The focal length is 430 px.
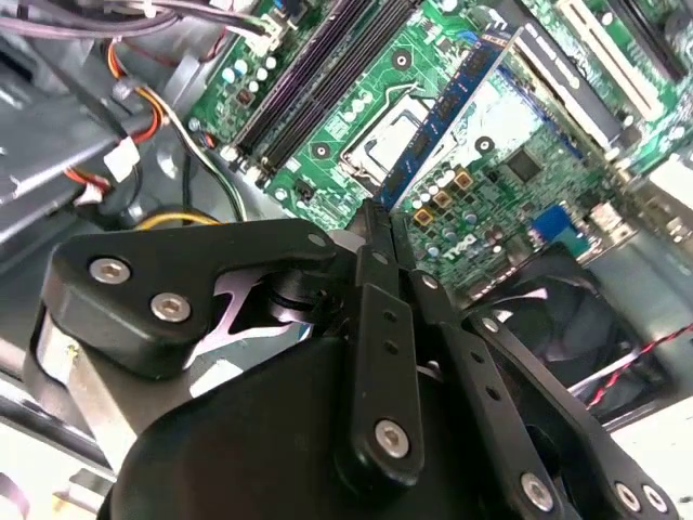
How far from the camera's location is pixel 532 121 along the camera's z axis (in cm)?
26.6

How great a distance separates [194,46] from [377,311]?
251 millimetres

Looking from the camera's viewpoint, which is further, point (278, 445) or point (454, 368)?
point (454, 368)

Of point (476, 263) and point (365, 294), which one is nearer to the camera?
point (365, 294)

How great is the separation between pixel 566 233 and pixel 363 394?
26.2 centimetres

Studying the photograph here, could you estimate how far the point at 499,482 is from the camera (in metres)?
0.066

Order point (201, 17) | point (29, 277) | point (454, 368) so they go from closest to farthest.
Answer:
point (454, 368)
point (201, 17)
point (29, 277)

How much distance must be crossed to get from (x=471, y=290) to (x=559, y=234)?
0.078m

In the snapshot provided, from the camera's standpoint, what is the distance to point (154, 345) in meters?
0.069

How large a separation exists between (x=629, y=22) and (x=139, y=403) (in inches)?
11.37

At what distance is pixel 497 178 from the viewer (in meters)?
0.283

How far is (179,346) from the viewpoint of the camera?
0.232 ft

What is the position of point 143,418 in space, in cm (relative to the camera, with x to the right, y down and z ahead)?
(-3.2, 2.6, 6.8)

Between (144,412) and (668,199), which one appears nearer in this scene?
(144,412)

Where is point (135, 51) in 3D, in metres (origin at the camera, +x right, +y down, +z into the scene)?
(-0.135, -0.132, 0.274)

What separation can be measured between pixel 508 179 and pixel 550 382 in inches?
8.11

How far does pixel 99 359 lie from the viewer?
0.072 m

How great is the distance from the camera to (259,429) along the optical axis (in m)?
0.064

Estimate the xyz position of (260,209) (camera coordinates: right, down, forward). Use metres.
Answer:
(-0.064, -0.035, 0.322)

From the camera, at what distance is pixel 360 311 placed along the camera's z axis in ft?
0.302

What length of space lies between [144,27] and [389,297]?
19.6 centimetres

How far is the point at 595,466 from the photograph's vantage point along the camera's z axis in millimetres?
84

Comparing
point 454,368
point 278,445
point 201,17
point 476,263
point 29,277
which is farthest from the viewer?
point 476,263
